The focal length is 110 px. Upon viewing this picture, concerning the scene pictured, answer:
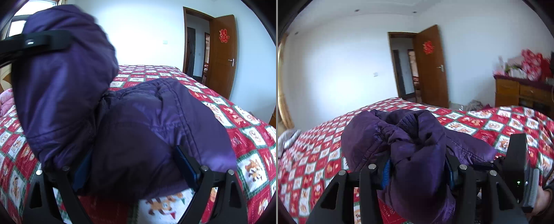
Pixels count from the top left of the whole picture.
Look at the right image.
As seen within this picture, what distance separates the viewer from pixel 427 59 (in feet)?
7.548

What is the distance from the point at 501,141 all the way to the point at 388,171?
1.260 feet

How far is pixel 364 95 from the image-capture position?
1.985 metres

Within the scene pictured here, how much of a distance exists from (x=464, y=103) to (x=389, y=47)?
208.6 centimetres

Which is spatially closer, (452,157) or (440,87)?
(452,157)

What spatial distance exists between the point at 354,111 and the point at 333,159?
0.938 m

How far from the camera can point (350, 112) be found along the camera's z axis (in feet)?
3.795

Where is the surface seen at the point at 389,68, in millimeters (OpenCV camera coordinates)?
(-631, -1132, 2155)

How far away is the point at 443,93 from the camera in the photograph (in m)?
2.349

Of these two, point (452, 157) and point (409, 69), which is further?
point (409, 69)

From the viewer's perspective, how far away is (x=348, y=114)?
1051 millimetres

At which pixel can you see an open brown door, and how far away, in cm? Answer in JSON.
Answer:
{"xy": [431, 68], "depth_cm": 230.1}

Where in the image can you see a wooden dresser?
[519, 93]

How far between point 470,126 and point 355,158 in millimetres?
463

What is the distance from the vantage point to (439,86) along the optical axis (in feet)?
7.732

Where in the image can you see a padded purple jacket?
(416, 146)

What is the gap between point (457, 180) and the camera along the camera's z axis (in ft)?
0.213

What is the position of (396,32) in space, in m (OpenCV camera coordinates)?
(-0.504, -2.088, 1.902)

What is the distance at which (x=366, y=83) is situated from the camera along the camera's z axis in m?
1.949

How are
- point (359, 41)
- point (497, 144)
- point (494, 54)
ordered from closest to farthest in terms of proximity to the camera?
1. point (497, 144)
2. point (494, 54)
3. point (359, 41)
